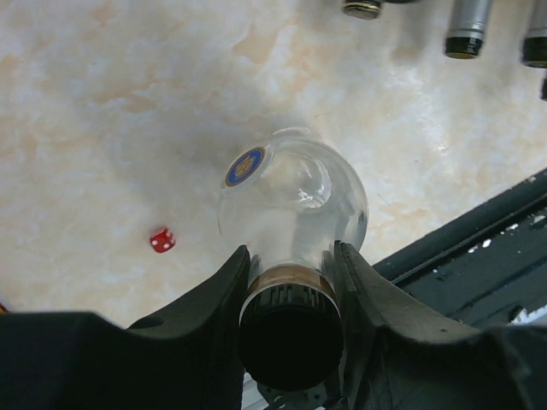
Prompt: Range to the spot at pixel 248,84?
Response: 32.5 centimetres

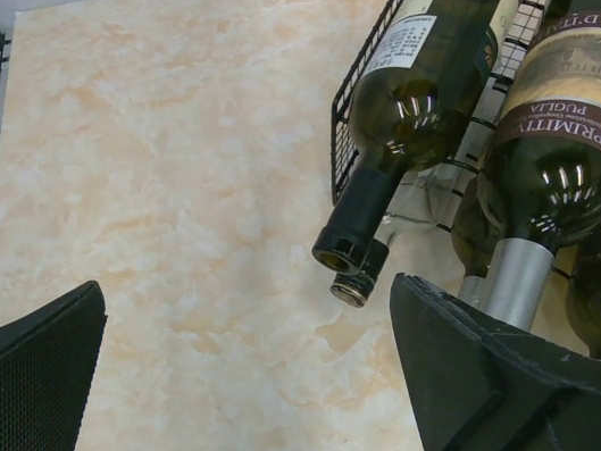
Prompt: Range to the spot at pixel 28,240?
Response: 45.6 centimetres

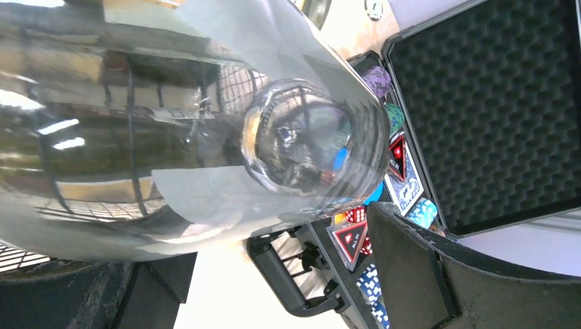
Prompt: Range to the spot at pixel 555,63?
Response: 36.0 centimetres

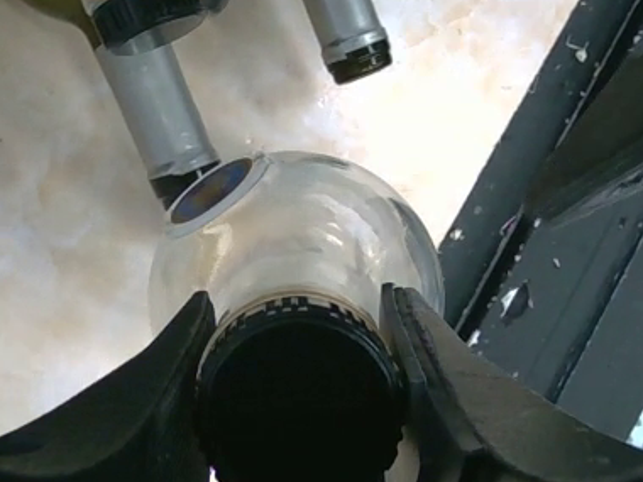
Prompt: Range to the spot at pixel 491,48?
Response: 39.0 centimetres

